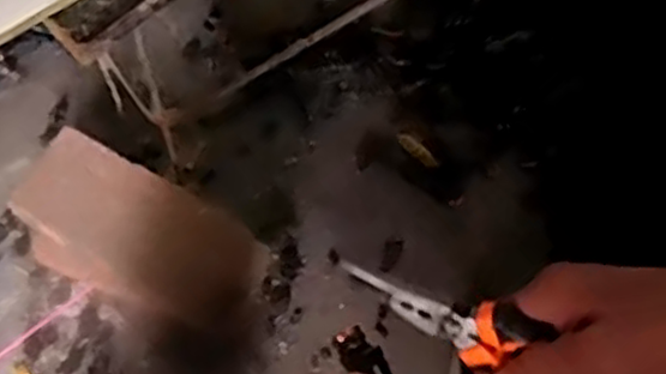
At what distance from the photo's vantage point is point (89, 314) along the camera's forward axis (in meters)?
0.812

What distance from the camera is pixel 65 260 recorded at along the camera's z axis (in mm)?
825

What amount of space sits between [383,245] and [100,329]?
0.306 metres

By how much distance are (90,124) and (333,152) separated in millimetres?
266

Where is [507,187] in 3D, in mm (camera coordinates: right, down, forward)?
(174, 0, 852)

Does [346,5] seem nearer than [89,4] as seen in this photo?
No

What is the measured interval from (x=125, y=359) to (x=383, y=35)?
43.1cm

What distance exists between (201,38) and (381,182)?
0.862 ft

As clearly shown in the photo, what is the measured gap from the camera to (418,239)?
35.42 inches

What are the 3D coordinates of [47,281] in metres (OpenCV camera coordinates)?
(-0.285, 0.094, 0.827)

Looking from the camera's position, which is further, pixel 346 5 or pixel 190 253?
pixel 346 5

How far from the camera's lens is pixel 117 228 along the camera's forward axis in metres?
0.745

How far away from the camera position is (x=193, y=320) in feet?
2.464

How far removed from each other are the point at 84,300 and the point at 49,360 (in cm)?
6.5

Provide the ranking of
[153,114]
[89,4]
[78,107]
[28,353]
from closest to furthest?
[89,4]
[153,114]
[28,353]
[78,107]

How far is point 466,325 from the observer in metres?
0.398

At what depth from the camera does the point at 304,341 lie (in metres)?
0.812

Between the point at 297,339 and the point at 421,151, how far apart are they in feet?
0.784

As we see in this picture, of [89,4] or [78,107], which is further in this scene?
[78,107]

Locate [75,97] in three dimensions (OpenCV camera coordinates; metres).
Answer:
(-0.280, -0.097, 0.897)

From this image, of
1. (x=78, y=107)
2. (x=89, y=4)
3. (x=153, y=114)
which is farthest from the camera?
(x=78, y=107)

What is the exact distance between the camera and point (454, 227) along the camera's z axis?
2.896 feet

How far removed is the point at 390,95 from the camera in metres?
0.909
